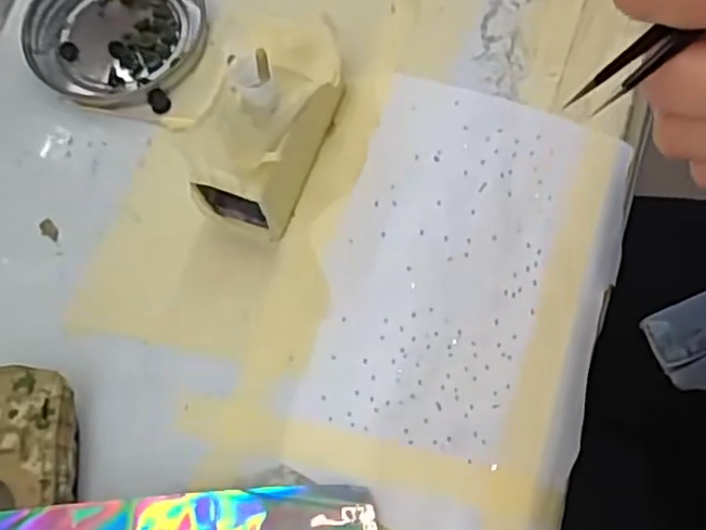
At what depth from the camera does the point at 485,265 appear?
0.920ft

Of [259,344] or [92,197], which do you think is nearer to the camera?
[259,344]

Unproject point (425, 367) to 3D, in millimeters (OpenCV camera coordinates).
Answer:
(29, 40, 266)

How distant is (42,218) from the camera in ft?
1.039

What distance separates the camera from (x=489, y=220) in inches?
11.33

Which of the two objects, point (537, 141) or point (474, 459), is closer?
point (474, 459)

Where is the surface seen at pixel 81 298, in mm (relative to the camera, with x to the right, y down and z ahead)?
(-107, 16, 299)

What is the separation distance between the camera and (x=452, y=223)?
0.949ft

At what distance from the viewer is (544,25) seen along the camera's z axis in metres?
0.322

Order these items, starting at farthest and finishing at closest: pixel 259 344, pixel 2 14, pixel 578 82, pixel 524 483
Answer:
pixel 2 14 > pixel 578 82 > pixel 259 344 > pixel 524 483

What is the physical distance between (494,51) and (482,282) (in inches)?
4.36

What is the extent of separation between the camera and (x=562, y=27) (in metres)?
0.320

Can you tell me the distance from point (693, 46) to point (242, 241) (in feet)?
0.611

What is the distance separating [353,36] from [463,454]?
0.189 meters

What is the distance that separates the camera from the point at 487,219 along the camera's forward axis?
0.945ft

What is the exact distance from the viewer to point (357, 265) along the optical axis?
28.7 centimetres

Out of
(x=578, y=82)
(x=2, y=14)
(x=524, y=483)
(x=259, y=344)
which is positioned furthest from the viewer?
(x=2, y=14)

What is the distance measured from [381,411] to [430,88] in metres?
0.144

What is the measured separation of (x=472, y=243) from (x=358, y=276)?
0.048m

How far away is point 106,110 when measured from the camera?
1.100 feet

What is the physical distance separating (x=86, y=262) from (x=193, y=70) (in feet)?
0.319

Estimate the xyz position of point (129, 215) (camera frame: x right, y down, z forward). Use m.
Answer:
(-0.091, -0.018, 0.312)

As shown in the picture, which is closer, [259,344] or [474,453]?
[474,453]
